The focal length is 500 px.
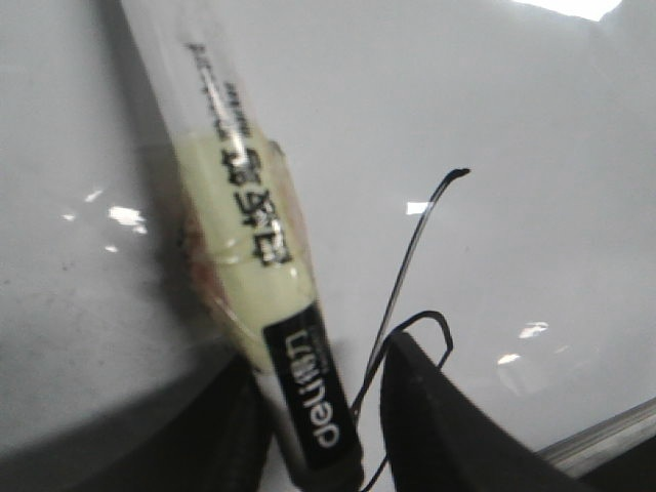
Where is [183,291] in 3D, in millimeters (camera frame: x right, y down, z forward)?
(-32, 15, 113)

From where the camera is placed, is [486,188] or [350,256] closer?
[350,256]

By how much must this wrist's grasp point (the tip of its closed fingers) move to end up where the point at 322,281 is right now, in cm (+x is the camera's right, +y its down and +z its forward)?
(-0.1, -1.8, 1.8)

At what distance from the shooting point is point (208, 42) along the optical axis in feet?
0.284

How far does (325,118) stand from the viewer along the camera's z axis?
13.1cm

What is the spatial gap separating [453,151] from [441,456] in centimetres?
10.4

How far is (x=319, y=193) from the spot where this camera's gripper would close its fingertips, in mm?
45

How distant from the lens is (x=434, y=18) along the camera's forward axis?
0.144m

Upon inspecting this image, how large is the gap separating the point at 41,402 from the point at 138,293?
0.028 m

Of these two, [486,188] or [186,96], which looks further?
[486,188]

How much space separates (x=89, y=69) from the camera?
9.9 centimetres

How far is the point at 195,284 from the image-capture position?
0.311ft

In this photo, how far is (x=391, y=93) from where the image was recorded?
141mm

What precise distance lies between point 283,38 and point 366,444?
0.111m

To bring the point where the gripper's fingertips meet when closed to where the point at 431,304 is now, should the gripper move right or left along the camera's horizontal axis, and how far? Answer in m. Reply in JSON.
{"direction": "right", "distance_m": 0.032}

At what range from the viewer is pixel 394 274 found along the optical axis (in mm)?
148

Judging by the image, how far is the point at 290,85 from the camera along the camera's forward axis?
0.408 ft

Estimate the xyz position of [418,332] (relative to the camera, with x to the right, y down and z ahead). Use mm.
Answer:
(28, 33, 154)

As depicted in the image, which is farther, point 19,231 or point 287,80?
point 287,80

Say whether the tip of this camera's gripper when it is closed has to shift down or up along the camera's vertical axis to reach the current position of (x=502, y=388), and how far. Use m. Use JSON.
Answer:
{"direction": "down", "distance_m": 0.024}

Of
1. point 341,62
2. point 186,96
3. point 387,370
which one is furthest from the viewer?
point 341,62

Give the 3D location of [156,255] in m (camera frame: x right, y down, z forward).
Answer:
(-0.037, 0.007, 0.110)

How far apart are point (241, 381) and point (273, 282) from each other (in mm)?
18

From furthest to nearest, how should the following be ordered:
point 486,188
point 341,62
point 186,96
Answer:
1. point 486,188
2. point 341,62
3. point 186,96

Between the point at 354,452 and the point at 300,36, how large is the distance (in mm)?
94

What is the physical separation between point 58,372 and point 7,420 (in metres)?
0.013

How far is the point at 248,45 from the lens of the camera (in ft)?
0.382
